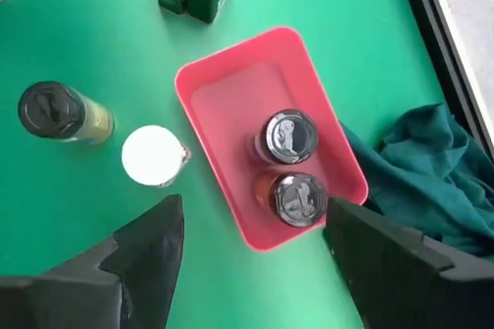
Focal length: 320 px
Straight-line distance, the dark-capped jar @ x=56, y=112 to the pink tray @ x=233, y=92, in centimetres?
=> 18.5 cm
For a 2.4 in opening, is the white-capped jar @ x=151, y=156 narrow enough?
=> Yes
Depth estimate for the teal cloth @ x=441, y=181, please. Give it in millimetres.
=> 291 mm
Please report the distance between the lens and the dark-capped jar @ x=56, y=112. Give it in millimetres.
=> 242 mm
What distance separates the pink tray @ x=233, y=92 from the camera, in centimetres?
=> 36.0 cm
